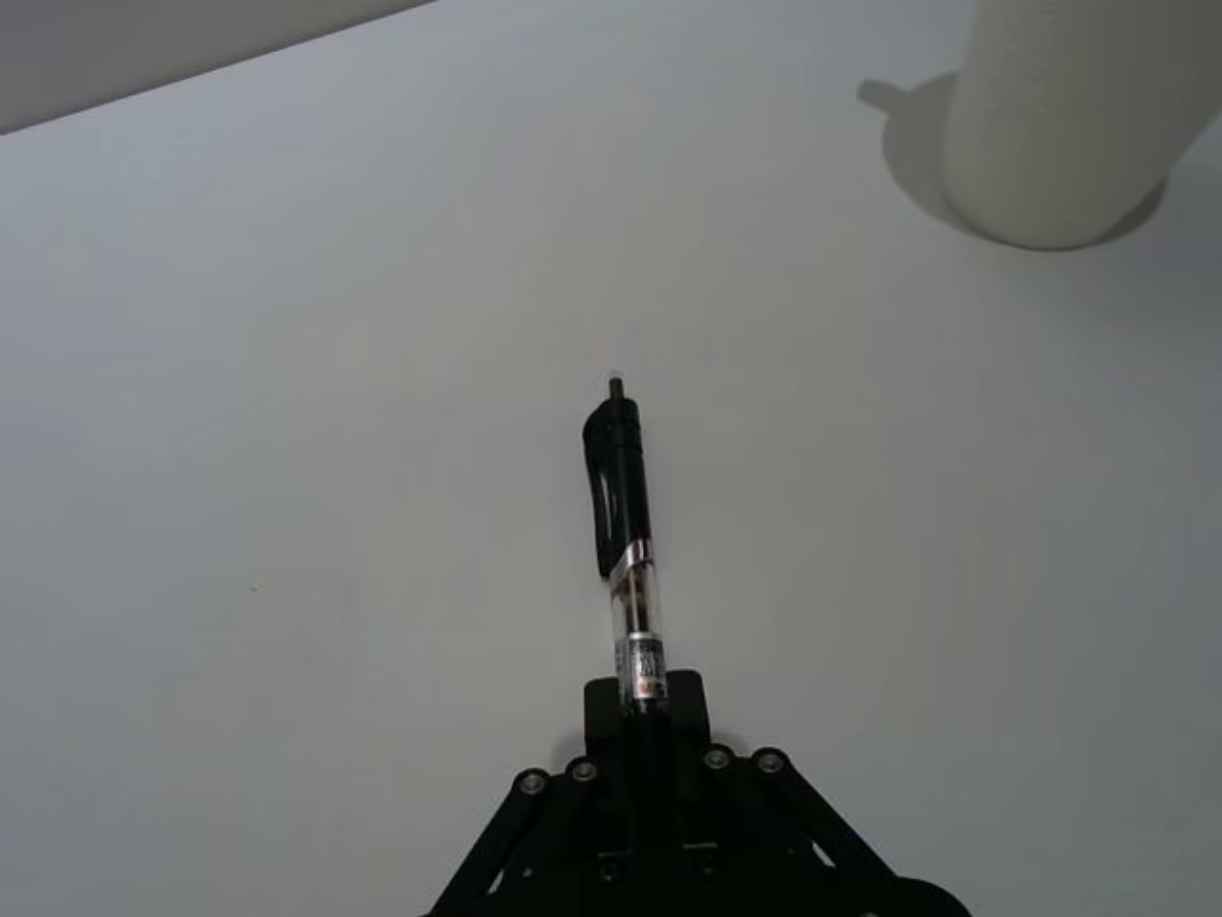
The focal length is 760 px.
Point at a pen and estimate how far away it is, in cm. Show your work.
Location: (613, 428)
Opposite edges: (596, 549), (651, 544)
Size in the image = √((651 - 596)² + (549 - 544)²) = 55 px
True size ≈ 1.4 cm
Distance = focal length × true size / size in the image = 760 × 1.4 / 55 = 19.3 cm
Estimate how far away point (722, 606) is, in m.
0.188
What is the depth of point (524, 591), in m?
0.191
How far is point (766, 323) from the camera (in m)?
0.229
